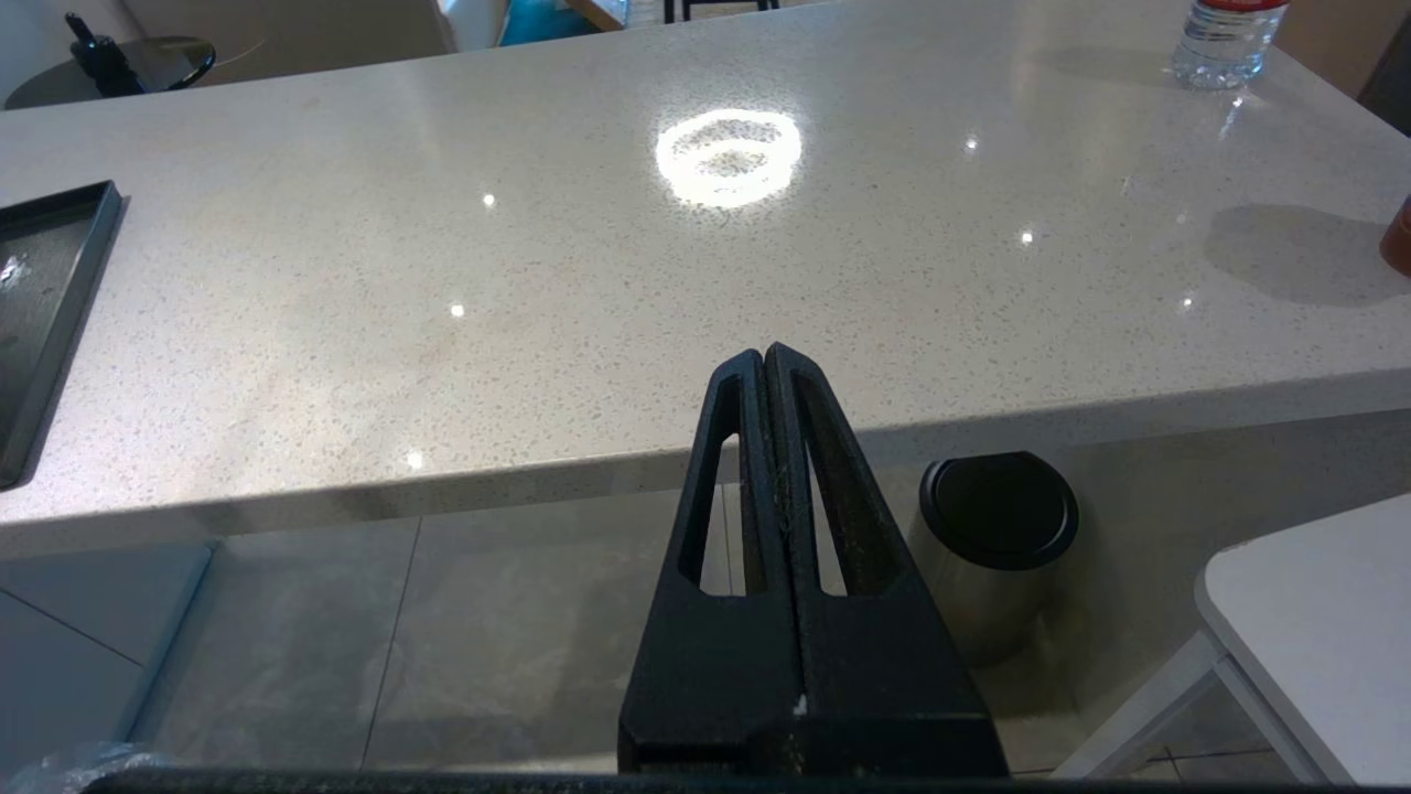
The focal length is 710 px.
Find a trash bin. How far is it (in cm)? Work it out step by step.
Position in the image: (997, 497)
Opposite edges: (940, 567), (1070, 545)
Apparent size = √((1070 − 940)² + (567 − 545)²) = 132 px
True size ≈ 16.4 cm
Depth = focal length × true size ÷ apparent size = 710 × 16.4 ÷ 132 = 88.2 cm
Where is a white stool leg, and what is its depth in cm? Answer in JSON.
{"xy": [1183, 676], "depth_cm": 47.8}
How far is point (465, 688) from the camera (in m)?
1.157
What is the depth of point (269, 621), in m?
1.264
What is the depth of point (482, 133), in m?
0.667
